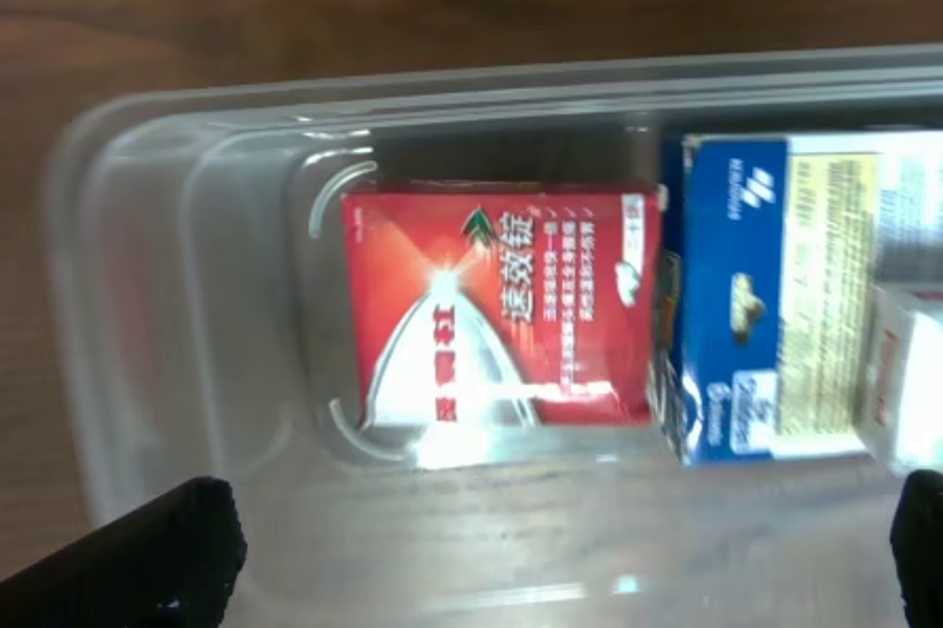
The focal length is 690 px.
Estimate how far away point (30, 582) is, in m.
0.064
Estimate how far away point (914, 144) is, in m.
0.200
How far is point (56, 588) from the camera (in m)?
0.063
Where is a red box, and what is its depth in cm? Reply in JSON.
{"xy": [500, 278], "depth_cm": 18.8}
